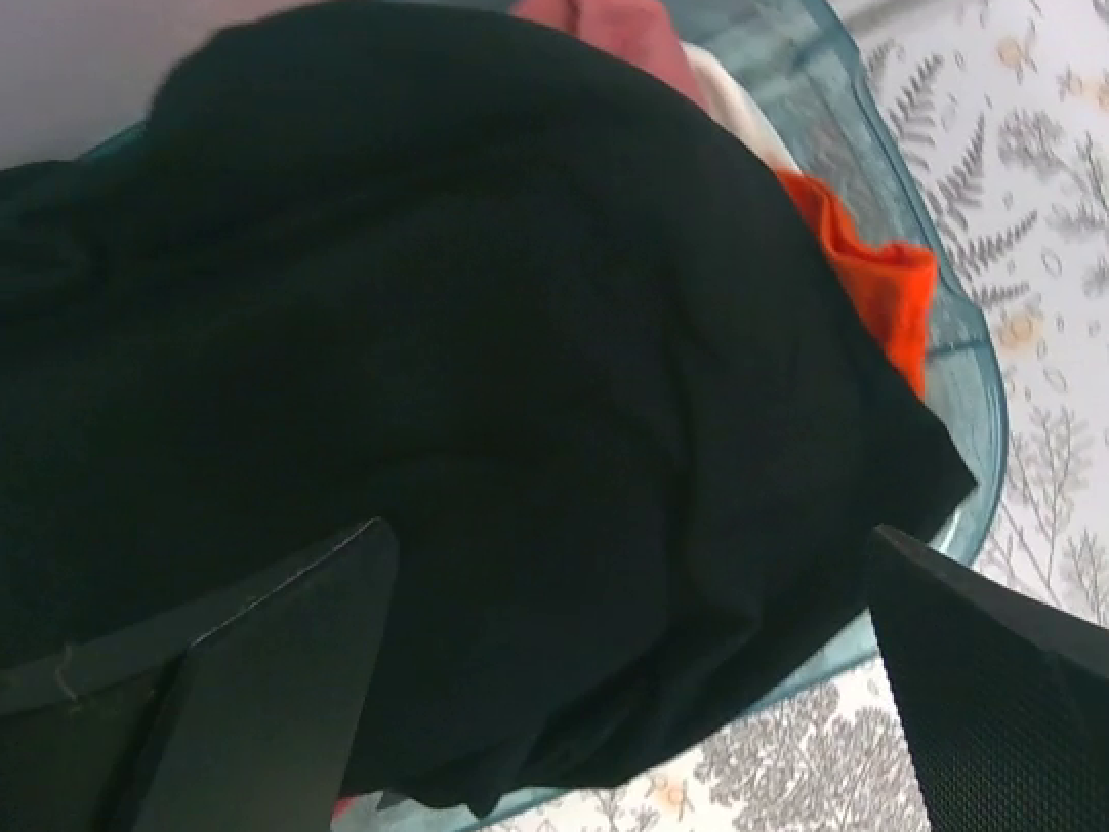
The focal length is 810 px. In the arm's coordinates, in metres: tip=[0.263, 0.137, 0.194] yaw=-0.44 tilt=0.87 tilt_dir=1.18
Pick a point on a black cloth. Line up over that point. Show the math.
Black cloth: pixel (425, 267)
Where the gripper would land: (642, 510)
Offset right in the picture ≈ -0.052 m
Offset up in the picture ≈ 0.062 m
Picture right, in the arm's axes = (cos(yaw), sin(yaw)) = (cos(-0.44), sin(-0.44)) = (0.905, -0.426)
Picture up, in the arm's axes = (-sin(yaw), cos(yaw)) = (0.426, 0.905)
Move = offset right * picture right + offset up * picture up = -0.052 * (0.905, -0.426) + 0.062 * (0.426, 0.905) = (-0.021, 0.078) m
Target = tip + move = (0.263, 0.137) + (-0.021, 0.078) = (0.242, 0.215) m
Distance to move = sqrt((-0.021)^2 + 0.078^2) = 0.081 m
Already lined up (within 0.02 m)? 0.081 >= 0.02, so no
